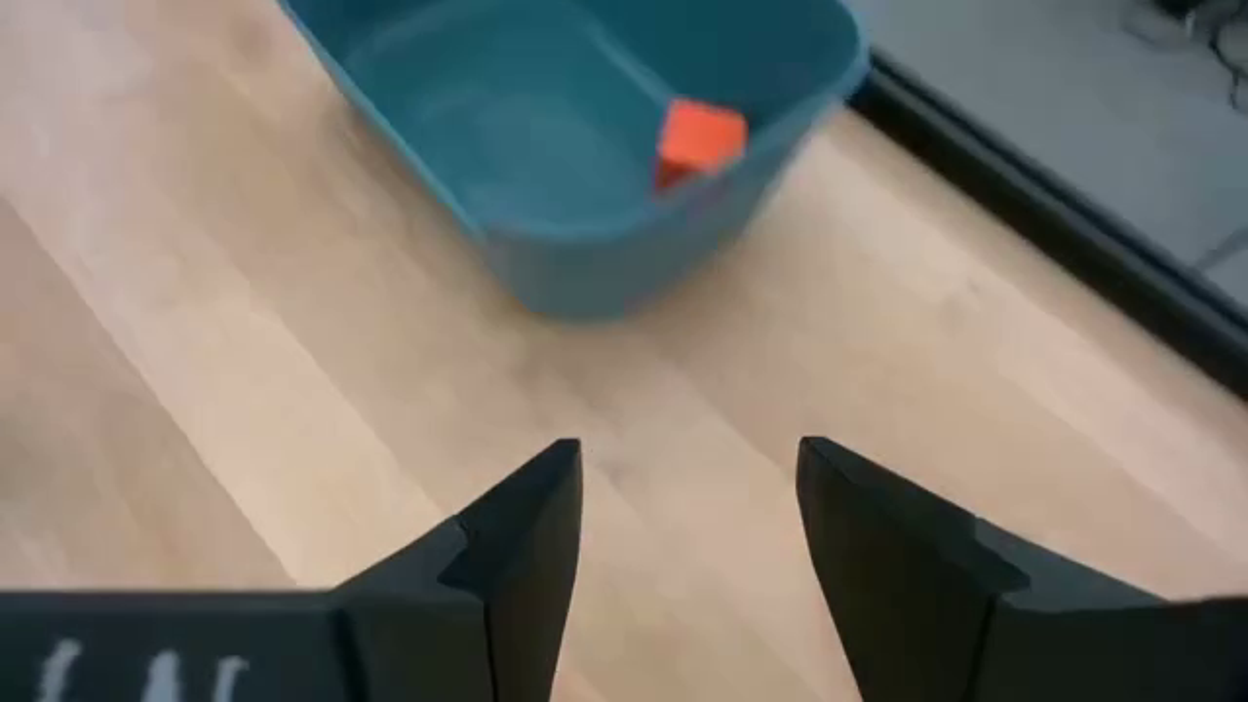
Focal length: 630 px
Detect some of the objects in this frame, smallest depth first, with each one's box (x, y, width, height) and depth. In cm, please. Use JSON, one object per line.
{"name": "orange cube", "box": [655, 98, 92, 91], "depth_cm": 23.6}
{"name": "teal plastic bin", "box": [283, 0, 585, 318], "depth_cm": 27.3}

